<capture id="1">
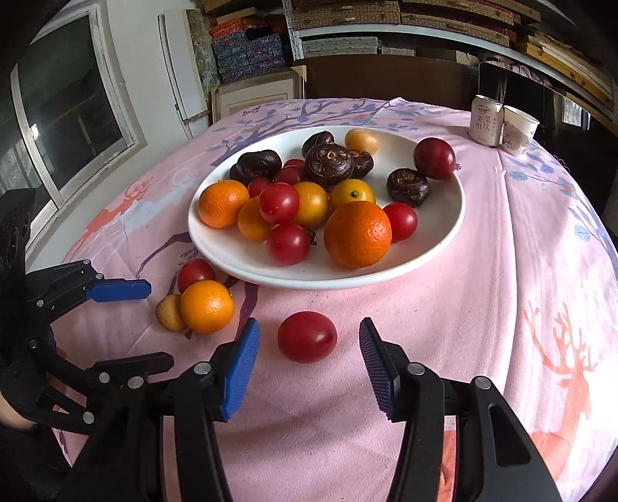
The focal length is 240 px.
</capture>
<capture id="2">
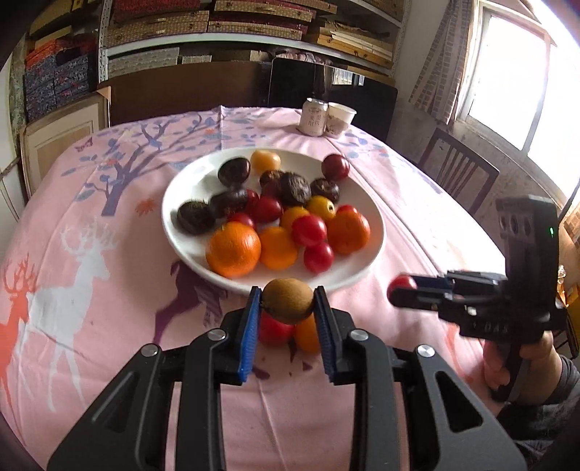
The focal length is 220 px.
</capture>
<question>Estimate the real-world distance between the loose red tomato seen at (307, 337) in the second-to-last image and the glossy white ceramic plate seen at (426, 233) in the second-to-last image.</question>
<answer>My estimate is 11.6 cm.</answer>
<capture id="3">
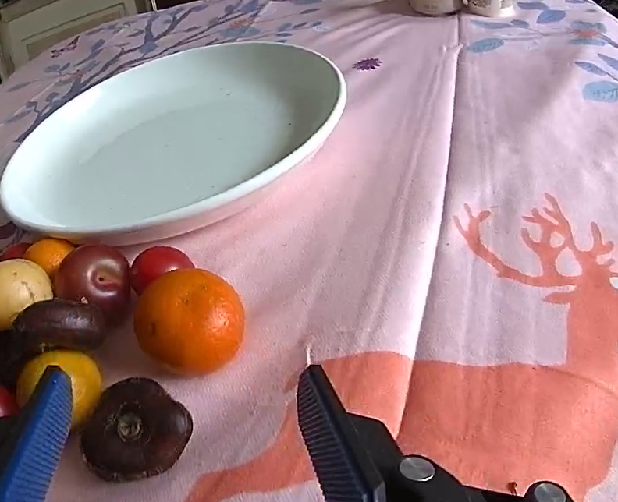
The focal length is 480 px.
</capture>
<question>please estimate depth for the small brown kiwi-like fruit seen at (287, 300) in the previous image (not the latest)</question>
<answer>I'd say 11.0 cm.</answer>
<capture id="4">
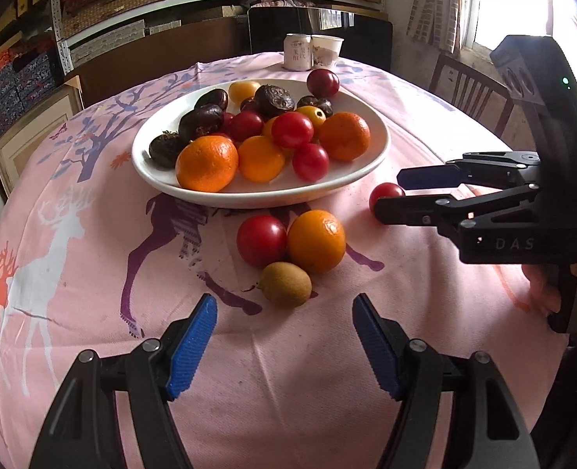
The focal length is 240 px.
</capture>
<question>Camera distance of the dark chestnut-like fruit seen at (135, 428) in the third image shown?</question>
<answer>The depth is 16.0 cm.</answer>
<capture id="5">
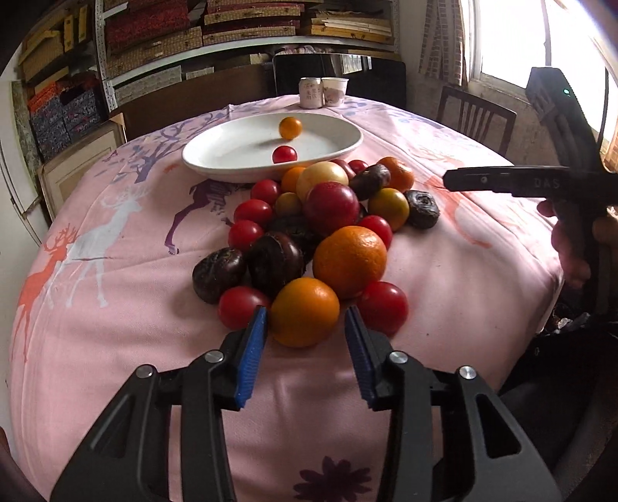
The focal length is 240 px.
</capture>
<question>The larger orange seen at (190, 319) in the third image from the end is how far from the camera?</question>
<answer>I'd say 18.0 cm.</answer>
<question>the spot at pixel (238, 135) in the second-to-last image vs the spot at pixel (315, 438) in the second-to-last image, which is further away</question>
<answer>the spot at pixel (238, 135) in the second-to-last image</answer>
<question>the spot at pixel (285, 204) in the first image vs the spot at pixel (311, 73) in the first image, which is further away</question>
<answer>The farther one is the spot at pixel (311, 73) in the first image.</answer>
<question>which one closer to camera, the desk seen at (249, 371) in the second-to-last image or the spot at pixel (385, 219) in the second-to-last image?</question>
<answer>It looks like the desk seen at (249, 371) in the second-to-last image is nearer.</answer>
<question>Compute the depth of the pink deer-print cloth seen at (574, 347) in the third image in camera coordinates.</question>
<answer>Approximately 17.5 cm.</answer>
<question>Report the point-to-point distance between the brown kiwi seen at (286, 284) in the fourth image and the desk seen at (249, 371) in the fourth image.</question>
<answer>Best guess: 5.1 cm.</answer>
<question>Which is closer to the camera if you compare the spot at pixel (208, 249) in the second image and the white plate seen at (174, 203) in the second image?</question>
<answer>It's the spot at pixel (208, 249) in the second image.</answer>
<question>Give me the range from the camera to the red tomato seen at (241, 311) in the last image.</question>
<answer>Around 12.4 cm.</answer>
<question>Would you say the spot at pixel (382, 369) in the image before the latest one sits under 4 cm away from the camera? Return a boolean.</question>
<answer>false</answer>
